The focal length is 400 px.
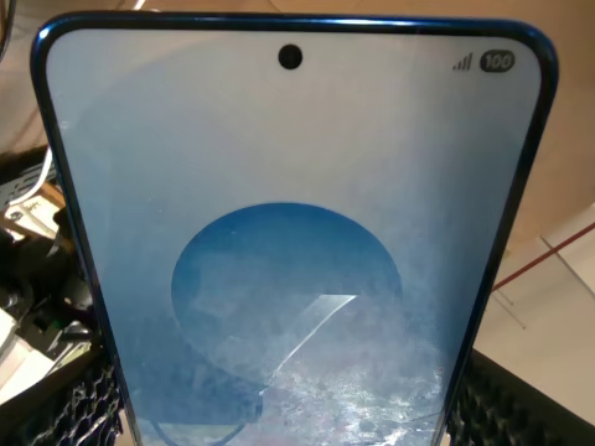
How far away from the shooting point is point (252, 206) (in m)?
0.068

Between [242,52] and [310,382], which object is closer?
[242,52]

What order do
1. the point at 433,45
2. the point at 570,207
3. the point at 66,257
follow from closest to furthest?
1. the point at 433,45
2. the point at 66,257
3. the point at 570,207

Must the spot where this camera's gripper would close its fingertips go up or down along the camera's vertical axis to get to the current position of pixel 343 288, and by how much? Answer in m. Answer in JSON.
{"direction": "up", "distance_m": 0.022}

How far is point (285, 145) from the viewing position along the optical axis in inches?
2.49

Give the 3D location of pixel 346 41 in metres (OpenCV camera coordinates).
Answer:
(0.007, -0.025, 0.056)

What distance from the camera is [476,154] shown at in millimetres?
64

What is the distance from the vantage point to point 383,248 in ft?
0.236

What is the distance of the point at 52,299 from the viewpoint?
43.2 centimetres

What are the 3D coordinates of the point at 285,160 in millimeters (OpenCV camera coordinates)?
(-2, -10, 64)

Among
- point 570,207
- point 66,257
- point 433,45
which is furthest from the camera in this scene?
point 570,207

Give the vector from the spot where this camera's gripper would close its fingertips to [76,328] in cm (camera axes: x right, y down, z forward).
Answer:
(-23.9, 8.2, 33.6)

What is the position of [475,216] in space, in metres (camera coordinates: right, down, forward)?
(0.030, -0.001, 0.069)

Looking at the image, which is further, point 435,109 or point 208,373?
point 208,373

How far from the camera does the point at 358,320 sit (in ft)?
0.260

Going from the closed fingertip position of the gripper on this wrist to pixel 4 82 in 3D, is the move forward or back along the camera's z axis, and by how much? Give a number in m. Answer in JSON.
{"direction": "forward", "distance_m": 0.290}

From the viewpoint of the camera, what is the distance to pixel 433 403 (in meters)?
0.089

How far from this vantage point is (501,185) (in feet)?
0.217

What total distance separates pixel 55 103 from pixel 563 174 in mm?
933

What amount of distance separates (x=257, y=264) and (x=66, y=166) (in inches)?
1.43

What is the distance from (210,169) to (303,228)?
0.061 feet

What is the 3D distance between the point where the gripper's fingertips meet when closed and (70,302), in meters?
0.415

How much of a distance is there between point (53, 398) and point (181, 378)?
0.026 meters

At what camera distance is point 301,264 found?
7.4 centimetres

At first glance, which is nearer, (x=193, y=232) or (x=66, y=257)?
(x=193, y=232)

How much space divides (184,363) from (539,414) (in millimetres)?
66
